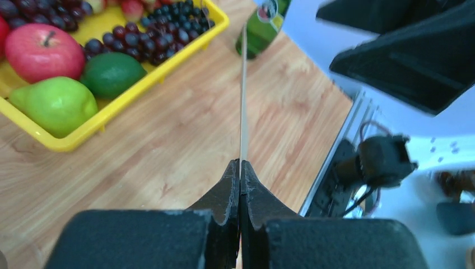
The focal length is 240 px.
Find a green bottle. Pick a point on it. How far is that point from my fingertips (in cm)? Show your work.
Where the fingertips would meet: pixel (239, 165), depth ≈ 14.9 cm
Green bottle: pixel (266, 19), depth ≈ 44.7 cm
Forward = object depth - fingertip depth = 44.7 - 14.9 = 29.8 cm
Right of the fingertips ≈ 4.7 cm
Down from the fingertips ≈ -23.4 cm
Distance = √(forward² + right² + down²) = √(29.8² + 4.7² + (-23.4)²) = 38.2 cm
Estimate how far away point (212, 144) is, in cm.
41.7
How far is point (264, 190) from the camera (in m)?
0.097
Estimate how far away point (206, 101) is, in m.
0.447
